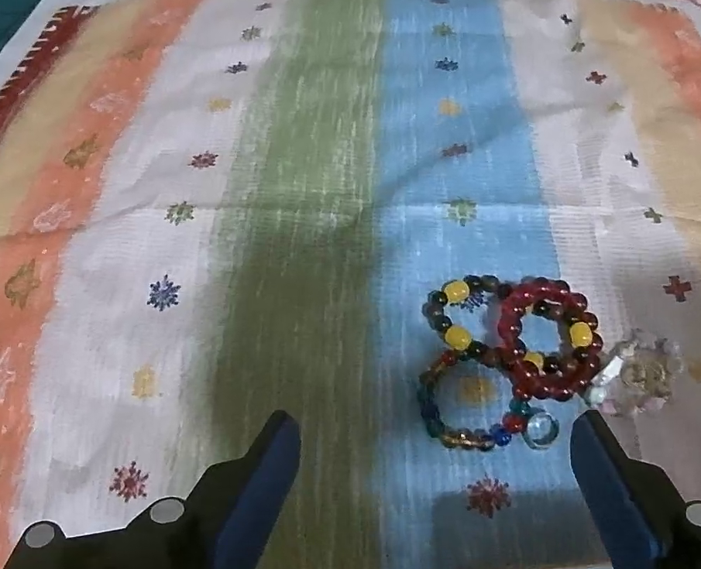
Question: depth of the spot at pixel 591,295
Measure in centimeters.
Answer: About 26.3 cm

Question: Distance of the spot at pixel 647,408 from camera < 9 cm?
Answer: No

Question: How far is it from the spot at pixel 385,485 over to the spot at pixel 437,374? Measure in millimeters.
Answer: About 66 mm

